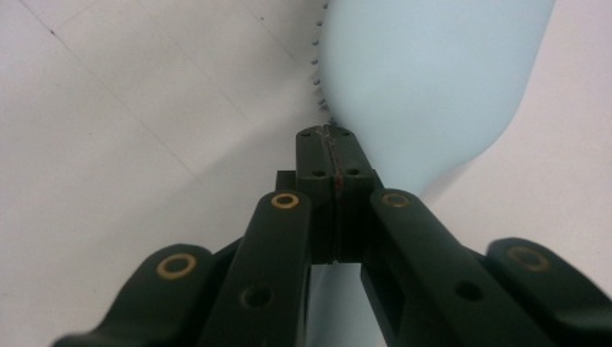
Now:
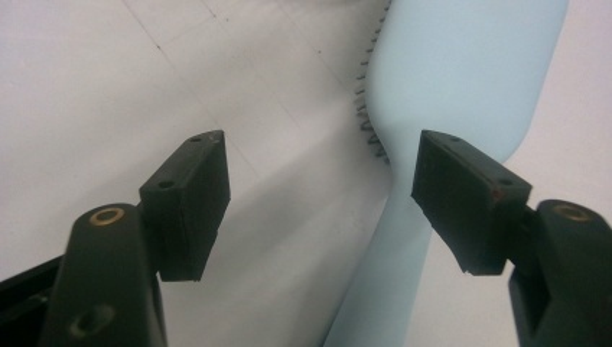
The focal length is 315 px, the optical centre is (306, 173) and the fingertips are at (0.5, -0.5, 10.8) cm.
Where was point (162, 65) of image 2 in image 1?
[61, 56]
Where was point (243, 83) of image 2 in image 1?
[169, 69]
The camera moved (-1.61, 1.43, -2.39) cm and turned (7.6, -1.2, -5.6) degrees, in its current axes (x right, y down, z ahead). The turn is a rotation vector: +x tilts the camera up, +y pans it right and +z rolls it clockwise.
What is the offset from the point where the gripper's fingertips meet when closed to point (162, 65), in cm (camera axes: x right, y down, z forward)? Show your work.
Same point in image 1: (61, 56)
Lens distortion: small
Corrected for the turn = (61, 56) rotated by (-7.6, 1.2, 5.6) degrees = (91, 82)
Parallax in x = 91 - 162 = -71 px
Pixels from centre = 91 - 306 = -215 px
Depth = (focal length * move right - pixels from centre * move ahead) / parallax = (315 * (-1.61) - (-215) * (-2.39)) / (-71) = (-507.15 - 513.85) / (-71) = -1021 / (-71) = 14.4 cm
Right of the camera = (x - centre x) * depth / focal length = (162 - 306) * 14.4 / 315 = -6.6 cm
Down from the camera = (y - centre y) * depth / focal length = (65 - 173) * 14.4 / 315 = -4.9 cm
Offset = (right, down, depth) - fingertips = (-6.6, -4.9, 14.4) - (0.5, -0.5, 10.8) = (-7.1, -4.4, 3.6) cm
Between the fingers? no
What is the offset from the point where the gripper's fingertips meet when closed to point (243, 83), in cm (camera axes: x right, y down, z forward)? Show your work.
Same point in image 1: (169, 69)
Lens distortion: small
Corrected for the turn = (169, 69) rotated by (-7.6, 1.2, 5.6) degrees = (190, 102)
Parallax in x = 190 - 243 = -53 px
Pixels from centre = 190 - 306 = -116 px
Depth = (focal length * move right - pixels from centre * move ahead) / parallax = (315 * (-1.61) - (-116) * (-2.39)) / (-53) = (-507.15 - 277.24) / (-53) = -784.39 / (-53) = 14.8 cm
Right of the camera = (x - centre x) * depth / focal length = (243 - 306) * 14.8 / 315 = -3.0 cm
Down from the camera = (y - centre y) * depth / focal length = (83 - 173) * 14.8 / 315 = -4.2 cm
Offset = (right, down, depth) - fingertips = (-3.0, -4.2, 14.8) - (0.5, -0.5, 10.8) = (-3.5, -3.7, 4.0) cm
Between the fingers? no
